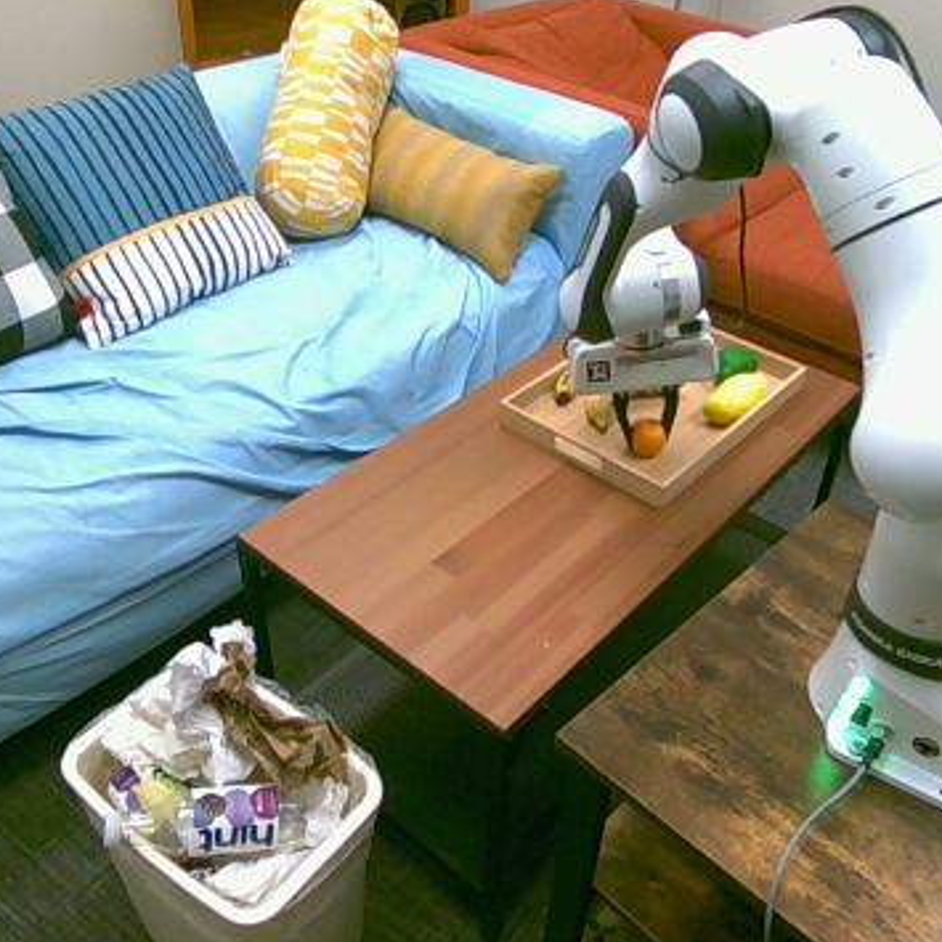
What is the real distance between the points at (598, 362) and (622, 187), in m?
0.342
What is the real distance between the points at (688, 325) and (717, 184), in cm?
33.4
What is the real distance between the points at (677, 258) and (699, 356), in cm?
20.2
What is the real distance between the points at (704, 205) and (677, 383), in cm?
39.1
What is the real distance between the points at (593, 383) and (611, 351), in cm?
5.2
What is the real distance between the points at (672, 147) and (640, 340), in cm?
35.7
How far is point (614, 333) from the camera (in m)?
1.238
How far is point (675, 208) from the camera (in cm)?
109.0
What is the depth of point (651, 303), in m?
1.236
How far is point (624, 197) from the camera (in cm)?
111.5
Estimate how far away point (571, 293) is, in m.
1.257
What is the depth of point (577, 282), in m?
1.246
